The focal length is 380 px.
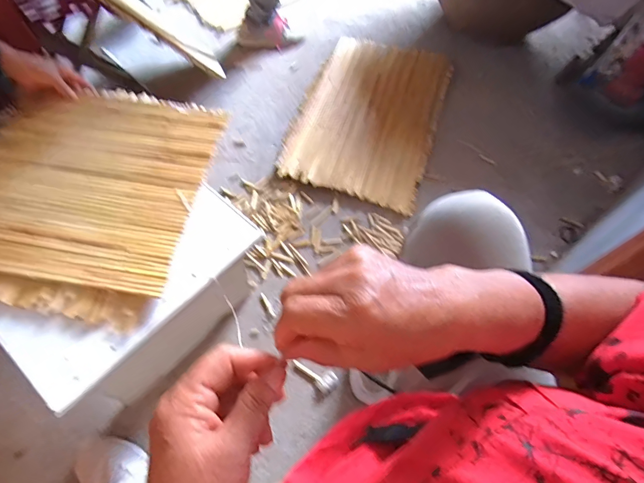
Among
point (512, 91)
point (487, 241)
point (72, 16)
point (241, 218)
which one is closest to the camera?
point (487, 241)

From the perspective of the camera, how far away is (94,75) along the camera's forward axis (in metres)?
1.056

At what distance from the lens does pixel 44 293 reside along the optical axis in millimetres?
579

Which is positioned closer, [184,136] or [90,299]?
[90,299]

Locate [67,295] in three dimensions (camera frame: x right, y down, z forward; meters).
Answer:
(-0.402, 0.085, 0.582)

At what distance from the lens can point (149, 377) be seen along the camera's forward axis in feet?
2.497

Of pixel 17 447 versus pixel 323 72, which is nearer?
pixel 17 447

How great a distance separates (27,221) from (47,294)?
141mm

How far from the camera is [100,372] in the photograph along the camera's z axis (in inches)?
21.70

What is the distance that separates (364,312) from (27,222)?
2.196 ft

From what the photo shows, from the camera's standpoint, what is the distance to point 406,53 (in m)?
1.339

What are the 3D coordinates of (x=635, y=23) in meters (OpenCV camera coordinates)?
(0.895, -0.625, 1.148)

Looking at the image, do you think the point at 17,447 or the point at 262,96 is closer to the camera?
the point at 17,447

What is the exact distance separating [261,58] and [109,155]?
2.524ft

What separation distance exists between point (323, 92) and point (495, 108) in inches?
23.70

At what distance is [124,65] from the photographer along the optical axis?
1.275 metres

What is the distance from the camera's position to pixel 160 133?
0.747 m

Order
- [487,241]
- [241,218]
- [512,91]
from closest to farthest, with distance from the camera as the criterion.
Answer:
[487,241] < [241,218] < [512,91]

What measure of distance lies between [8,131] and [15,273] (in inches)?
13.52

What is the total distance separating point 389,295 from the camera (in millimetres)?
213

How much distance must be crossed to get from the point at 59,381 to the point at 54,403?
1.14 inches

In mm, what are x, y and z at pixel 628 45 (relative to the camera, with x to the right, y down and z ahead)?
(893, -572, 1168)

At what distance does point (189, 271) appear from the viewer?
24.52 inches
